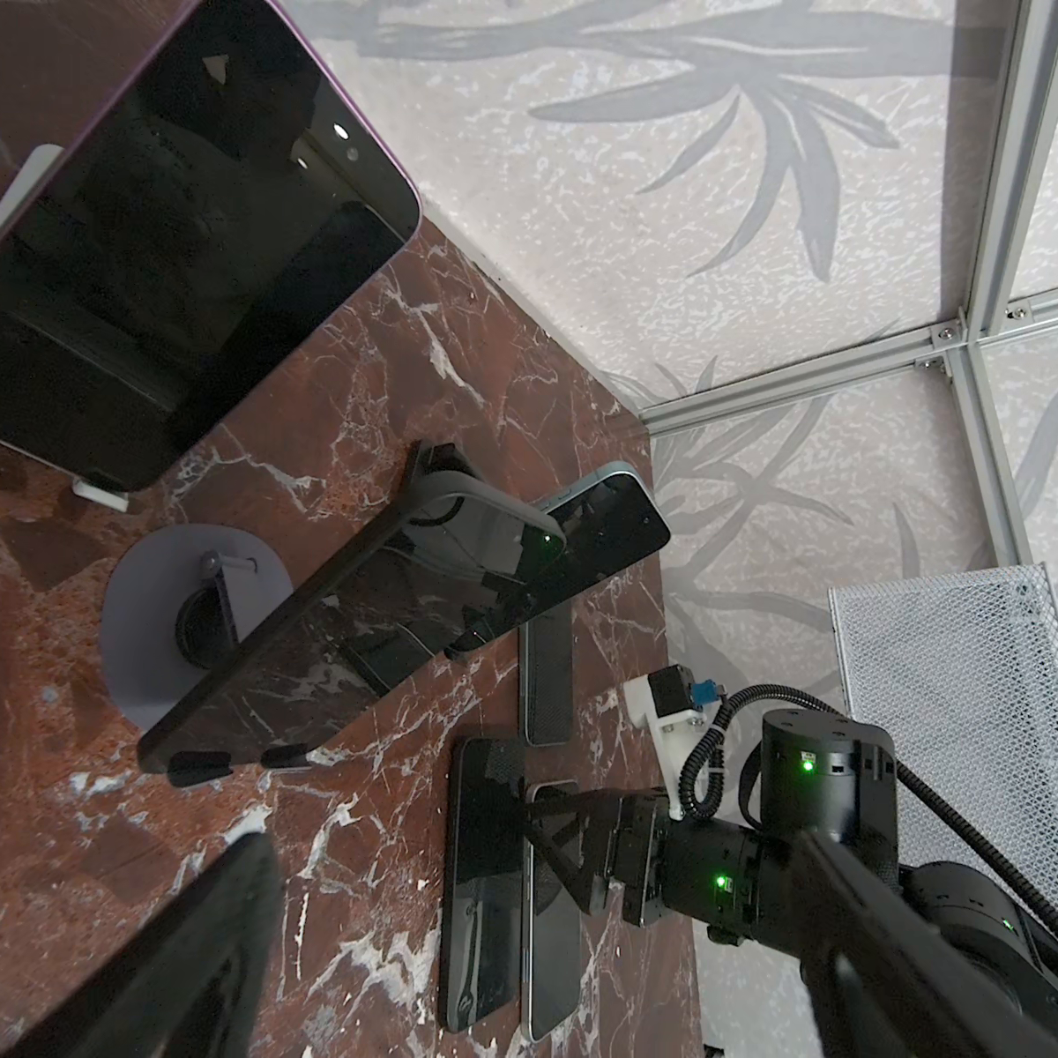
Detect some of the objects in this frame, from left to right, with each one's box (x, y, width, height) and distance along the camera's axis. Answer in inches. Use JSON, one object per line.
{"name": "gray round phone stand", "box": [99, 524, 194, 206], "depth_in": 9.0}
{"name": "black smartphone", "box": [138, 469, 427, 316], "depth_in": 6.6}
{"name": "black smartphone", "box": [439, 737, 90, 295], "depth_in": 14.0}
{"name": "black smartphone", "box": [451, 461, 220, 194], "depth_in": 12.0}
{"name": "black smartphone", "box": [518, 600, 56, 146], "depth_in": 18.8}

